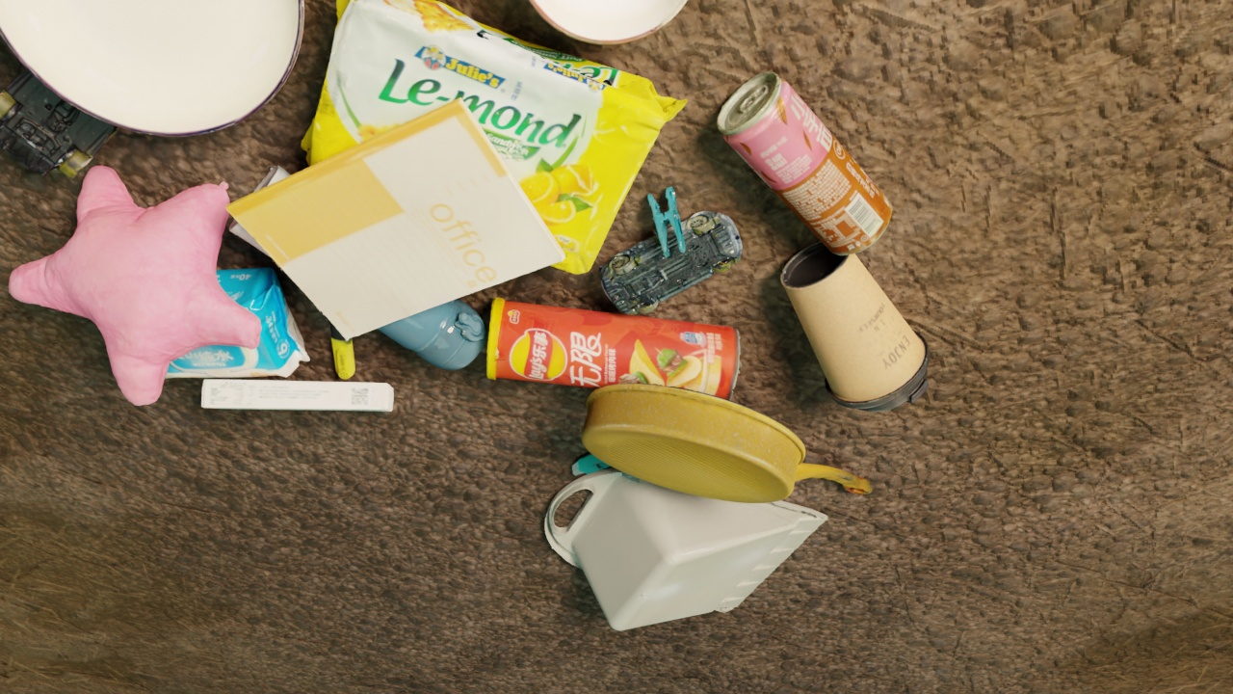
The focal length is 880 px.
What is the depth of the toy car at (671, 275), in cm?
72.8
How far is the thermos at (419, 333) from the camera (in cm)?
73.2
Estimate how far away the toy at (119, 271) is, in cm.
69.8
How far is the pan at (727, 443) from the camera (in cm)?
82.9
